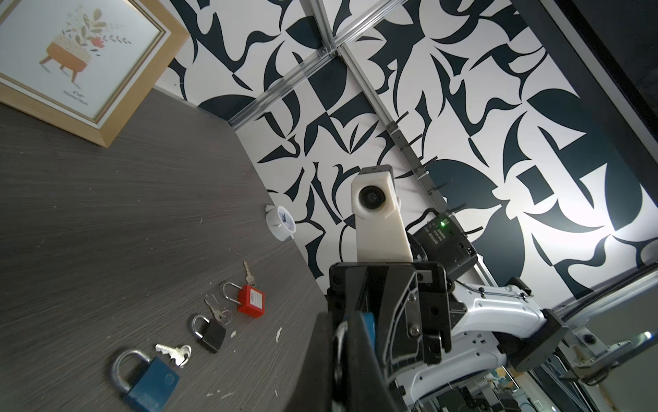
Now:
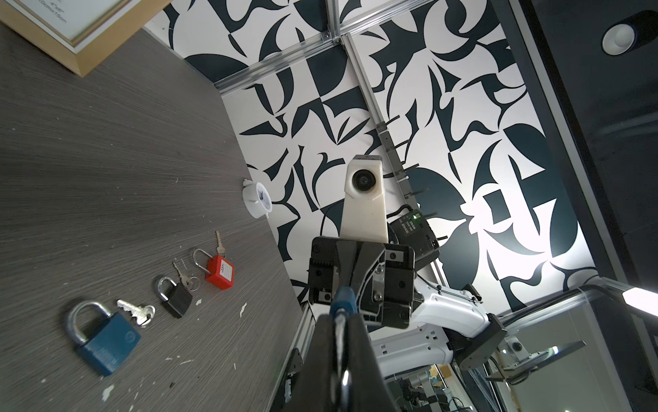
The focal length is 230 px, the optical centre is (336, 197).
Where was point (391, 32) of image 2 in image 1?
[386, 31]
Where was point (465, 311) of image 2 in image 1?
[515, 311]
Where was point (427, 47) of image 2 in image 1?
[427, 36]
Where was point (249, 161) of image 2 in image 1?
[269, 187]
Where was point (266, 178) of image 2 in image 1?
[287, 199]
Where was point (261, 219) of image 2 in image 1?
[287, 241]
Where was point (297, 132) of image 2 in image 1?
[309, 150]
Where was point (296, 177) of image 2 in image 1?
[315, 193]
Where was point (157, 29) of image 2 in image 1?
[170, 86]
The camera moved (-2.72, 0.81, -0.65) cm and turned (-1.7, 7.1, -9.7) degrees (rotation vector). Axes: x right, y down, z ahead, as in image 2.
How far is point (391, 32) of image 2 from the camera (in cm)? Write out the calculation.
Match in image 1: (386, 31)
Lens distortion: small, but non-square pixels can throw off triangulation
Depth by eye ≈ 76.5 cm
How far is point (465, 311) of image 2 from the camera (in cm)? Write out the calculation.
Match in image 1: (515, 311)
Lens distortion: small, but non-square pixels can throw off triangulation
Depth by eye ≈ 38.2 cm
